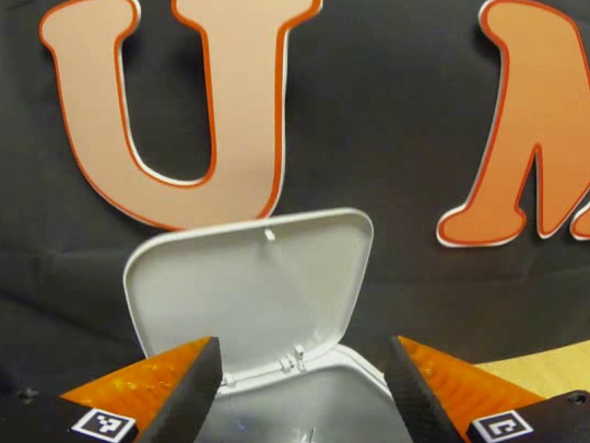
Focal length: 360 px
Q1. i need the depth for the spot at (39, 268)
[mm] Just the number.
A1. 447

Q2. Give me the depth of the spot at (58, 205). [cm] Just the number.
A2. 41.2

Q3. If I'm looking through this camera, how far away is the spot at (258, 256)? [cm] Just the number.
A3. 24.2

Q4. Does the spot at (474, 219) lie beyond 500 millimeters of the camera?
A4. no

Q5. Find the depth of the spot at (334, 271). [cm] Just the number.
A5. 29.1

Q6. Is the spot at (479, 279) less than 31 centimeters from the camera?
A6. no

